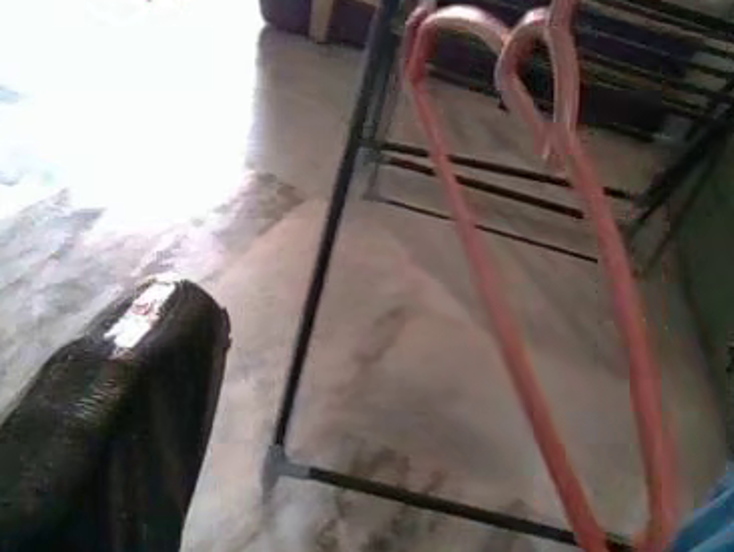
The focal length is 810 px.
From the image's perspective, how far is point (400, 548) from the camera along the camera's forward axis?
3.048 feet

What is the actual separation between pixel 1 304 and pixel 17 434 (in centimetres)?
111.5

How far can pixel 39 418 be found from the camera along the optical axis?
67 millimetres

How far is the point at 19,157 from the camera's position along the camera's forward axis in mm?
1327

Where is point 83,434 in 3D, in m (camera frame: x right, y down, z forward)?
(-0.023, 0.013, 0.066)

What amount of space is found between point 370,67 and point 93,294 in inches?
21.95

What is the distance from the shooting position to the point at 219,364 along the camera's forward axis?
10.2 cm

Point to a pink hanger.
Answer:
(548, 306)

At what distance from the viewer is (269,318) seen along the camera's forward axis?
1.169 m

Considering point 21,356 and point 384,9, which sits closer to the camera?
point 384,9

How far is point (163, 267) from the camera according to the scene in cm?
120.2

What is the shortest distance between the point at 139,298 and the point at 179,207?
4.123 ft

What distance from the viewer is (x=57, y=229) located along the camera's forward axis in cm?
121.9

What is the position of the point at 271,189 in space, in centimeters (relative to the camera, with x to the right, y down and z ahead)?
(-16.1, -14.5, 140.6)

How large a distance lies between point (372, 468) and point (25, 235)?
23.91 inches

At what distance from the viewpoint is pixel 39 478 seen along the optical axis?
6.2 cm
